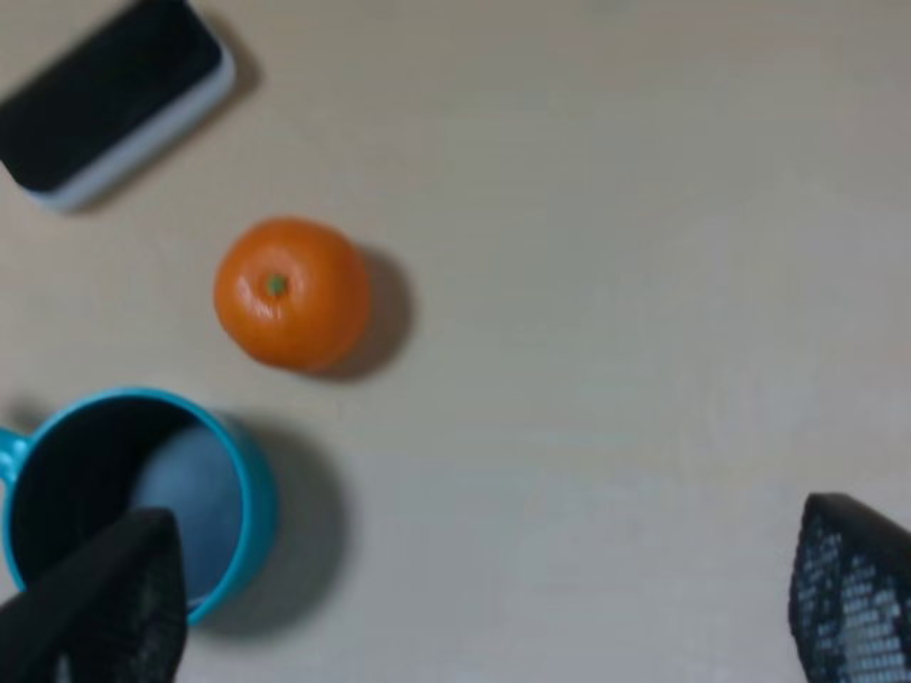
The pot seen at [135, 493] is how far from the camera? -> 17.9 in
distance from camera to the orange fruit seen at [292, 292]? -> 15.9 in
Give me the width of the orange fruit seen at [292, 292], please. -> 3.0 in
